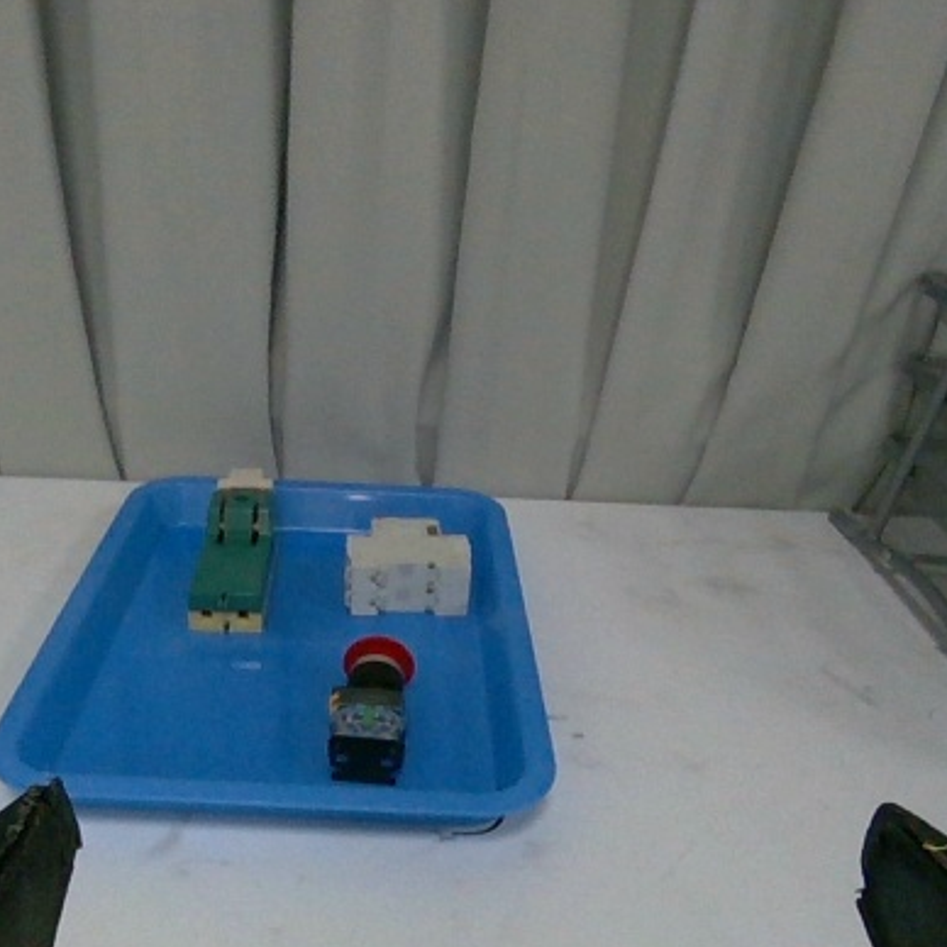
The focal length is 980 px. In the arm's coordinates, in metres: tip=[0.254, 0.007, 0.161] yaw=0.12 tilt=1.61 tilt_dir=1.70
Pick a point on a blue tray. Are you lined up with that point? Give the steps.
Blue tray: at (147, 726)
Spot straight below the gripper: below the image
Offset right in the image ≈ -0.114 m
Offset up in the image ≈ 0.337 m
Image right, in the arm's axes = (cos(yaw), sin(yaw)) = (cos(0.12), sin(0.12)) = (0.993, 0.120)
Image up, in the arm's axes = (-sin(yaw), cos(yaw)) = (-0.120, 0.993)
Move = offset right * image right + offset up * image up = -0.114 * (0.993, 0.120) + 0.337 * (-0.120, 0.993) = (-0.154, 0.321) m
New position = tip + move = (0.254, 0.007) + (-0.154, 0.321) = (0.100, 0.328) m
Length of the move = sqrt((-0.154)^2 + 0.321^2) = 0.356 m
Lined up (within 0.02 m)? 0.356 >= 0.02, so no
